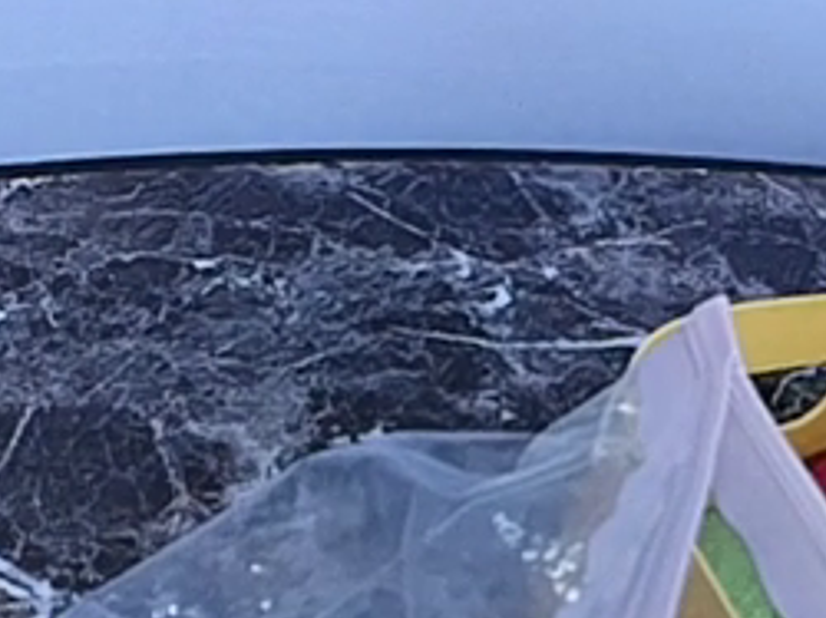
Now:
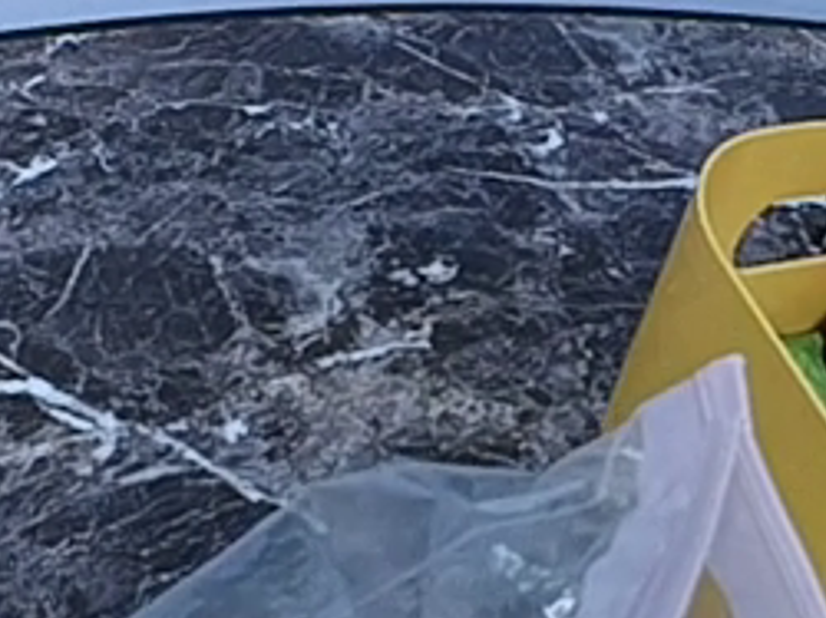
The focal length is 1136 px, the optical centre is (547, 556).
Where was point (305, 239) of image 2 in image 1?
[246, 403]
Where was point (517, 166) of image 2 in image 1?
[463, 326]
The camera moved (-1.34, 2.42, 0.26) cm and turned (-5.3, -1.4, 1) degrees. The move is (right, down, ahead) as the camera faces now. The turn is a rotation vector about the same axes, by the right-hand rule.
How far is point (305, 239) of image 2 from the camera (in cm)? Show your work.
Same point in image 1: (246, 403)
Lens distortion: too large to triangulate
Depth by eye ≈ 39.8 cm
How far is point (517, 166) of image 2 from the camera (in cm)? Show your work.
Same point in image 1: (463, 326)
Lens distortion: too large to triangulate
Depth by eye ≈ 45.7 cm
